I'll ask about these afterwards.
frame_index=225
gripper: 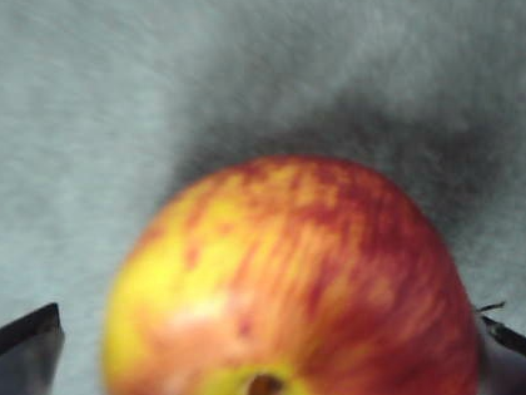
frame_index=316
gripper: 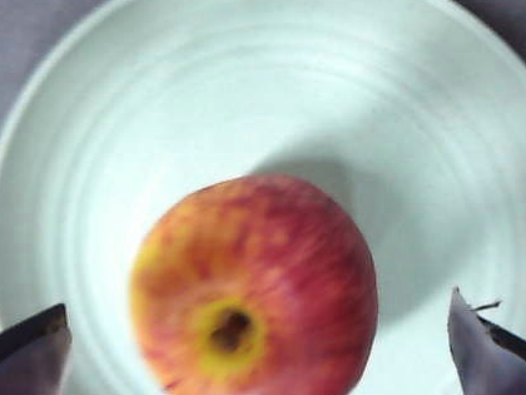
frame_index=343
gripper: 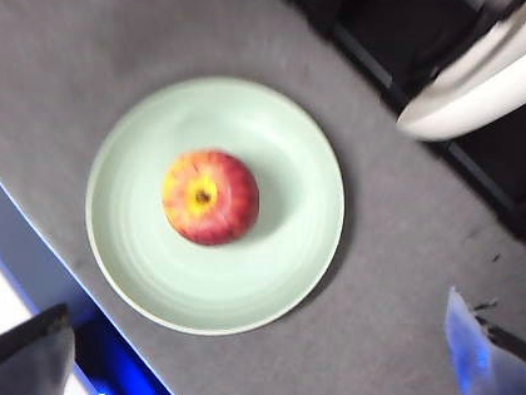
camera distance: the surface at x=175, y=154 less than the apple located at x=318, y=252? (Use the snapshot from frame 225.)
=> no
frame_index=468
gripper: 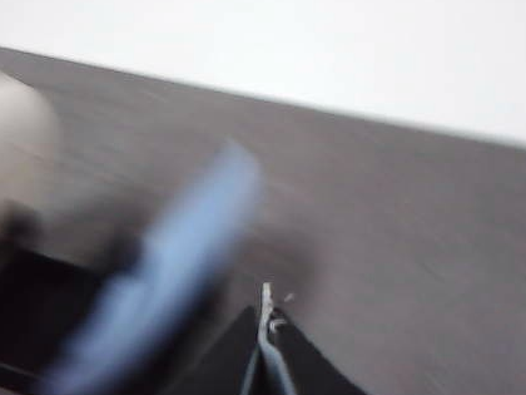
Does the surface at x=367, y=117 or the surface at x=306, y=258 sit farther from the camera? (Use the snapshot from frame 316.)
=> the surface at x=367, y=117
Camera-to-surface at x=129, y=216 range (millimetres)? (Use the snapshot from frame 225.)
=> 153mm
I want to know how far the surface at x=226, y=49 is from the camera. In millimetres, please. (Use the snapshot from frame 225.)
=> 140mm
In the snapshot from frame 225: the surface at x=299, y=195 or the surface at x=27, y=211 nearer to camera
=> the surface at x=299, y=195
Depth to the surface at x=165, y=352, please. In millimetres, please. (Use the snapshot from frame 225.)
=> 96mm
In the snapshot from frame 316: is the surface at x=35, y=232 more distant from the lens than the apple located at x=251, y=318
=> yes
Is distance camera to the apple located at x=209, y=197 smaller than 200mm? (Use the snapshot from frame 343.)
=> no
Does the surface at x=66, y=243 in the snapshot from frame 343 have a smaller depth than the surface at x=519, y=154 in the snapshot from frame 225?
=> no
